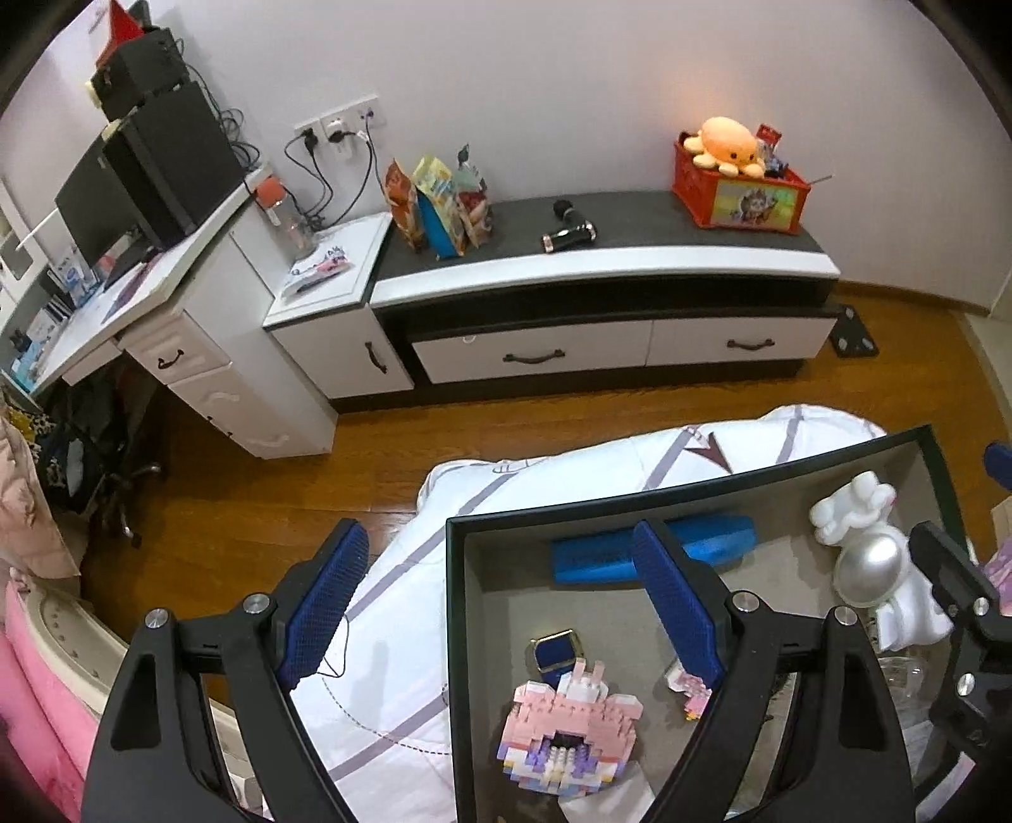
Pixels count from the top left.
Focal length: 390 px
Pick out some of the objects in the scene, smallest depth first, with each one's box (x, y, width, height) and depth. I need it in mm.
pink building block toy: [665, 658, 47, 63]; 127 mm
blue plastic case: [552, 515, 205, 69]; 160 mm
orange octopus plush toy: [683, 116, 82, 62]; 600 mm
red toy basket: [672, 132, 139, 102]; 711 mm
snack bag: [412, 155, 55, 104]; 744 mm
snack bag: [453, 144, 39, 104]; 751 mm
snack bag: [384, 160, 42, 91]; 758 mm
clear plastic bottle: [256, 176, 62, 87]; 884 mm

